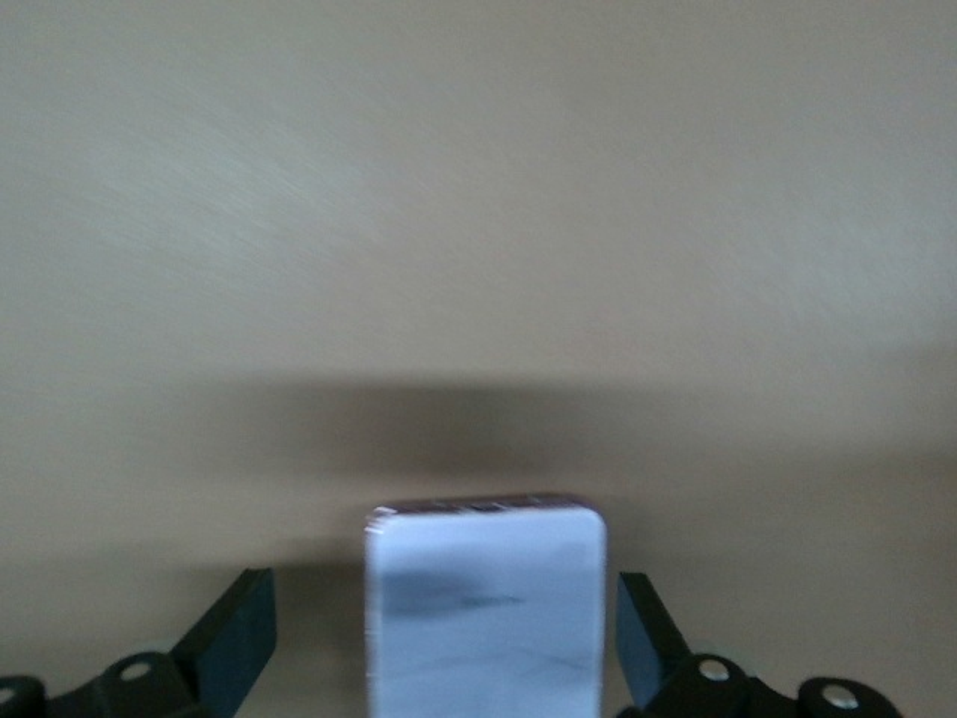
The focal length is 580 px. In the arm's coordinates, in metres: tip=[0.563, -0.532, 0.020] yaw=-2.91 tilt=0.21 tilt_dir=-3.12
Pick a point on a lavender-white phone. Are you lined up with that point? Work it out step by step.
Lavender-white phone: at (485, 611)
Going straight down, the gripper lands at: (446, 584)
Gap right in the picture ≈ 0.010 m
Gap up in the picture ≈ -0.003 m
Picture right, in the arm's axes = (cos(yaw), sin(yaw)) = (cos(-2.91), sin(-2.91)) = (-0.973, -0.230)
Picture up, in the arm's axes = (-sin(yaw), cos(yaw)) = (0.230, -0.973)
Move = gap right · picture right + gap up · picture up = 0.010 · (-0.973, -0.230) + (-0.003) · (0.230, -0.973) = (-0.010, 0.001) m
New position = tip + move = (0.563, -0.532) + (-0.010, 0.001) = (0.553, -0.531) m
Length of the move = √((-0.010)² + 0.001²) = 0.010 m
Lined up (within 0.02 m)? 0.010 < 0.02, so yes
